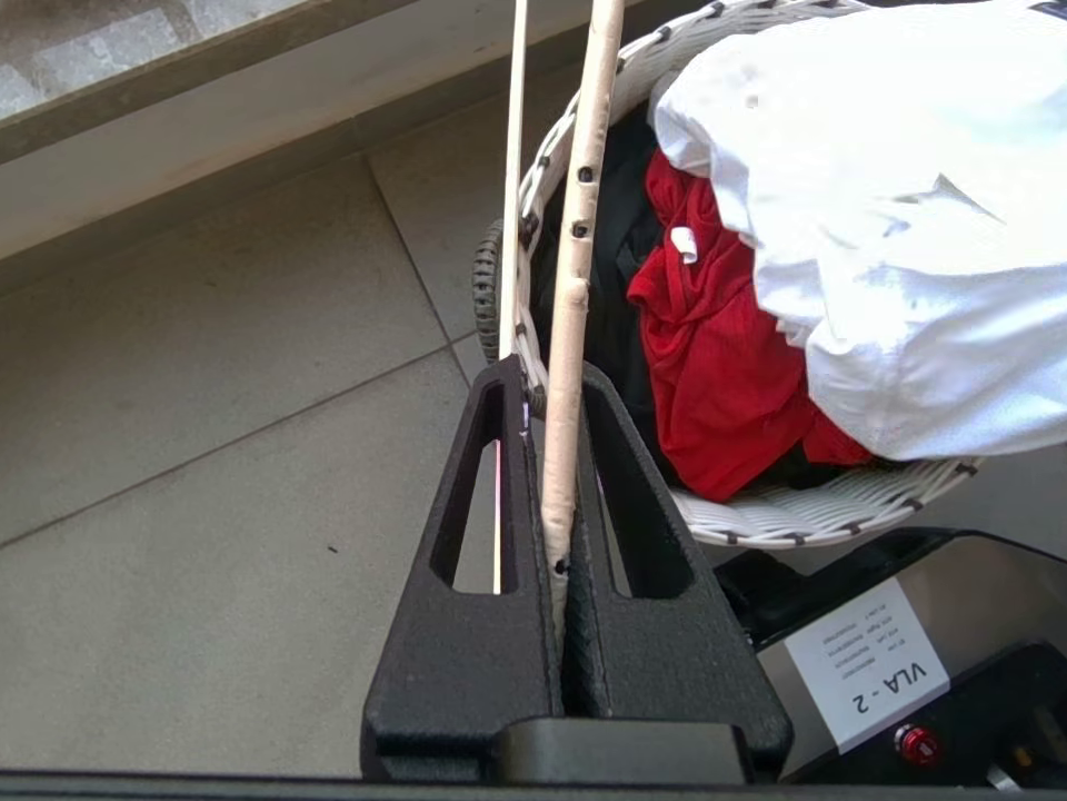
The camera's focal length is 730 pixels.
**Question:** So how far away from us is the basket at (818,513) in this picture?
**Answer:** 490 millimetres

**Question:** Jaw opening for the label at (873,669)?
**Answer:** 98 millimetres

